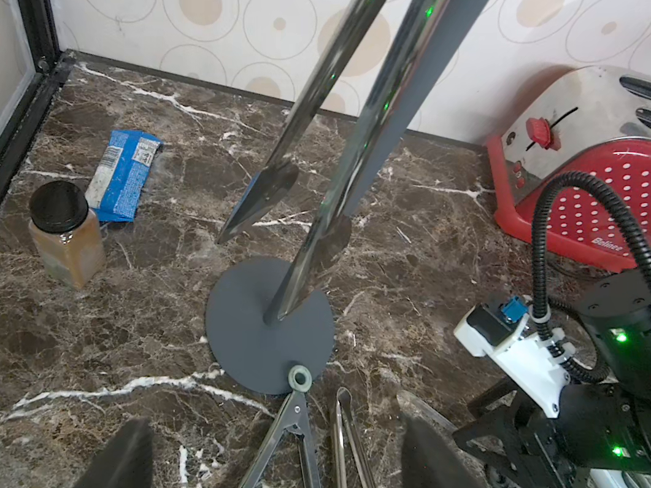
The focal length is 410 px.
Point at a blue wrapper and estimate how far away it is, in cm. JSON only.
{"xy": [119, 178], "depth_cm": 47.3}
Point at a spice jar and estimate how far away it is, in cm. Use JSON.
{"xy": [66, 229], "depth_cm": 33.6}
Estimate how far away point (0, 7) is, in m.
0.507
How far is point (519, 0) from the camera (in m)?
0.551
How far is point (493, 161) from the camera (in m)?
0.634
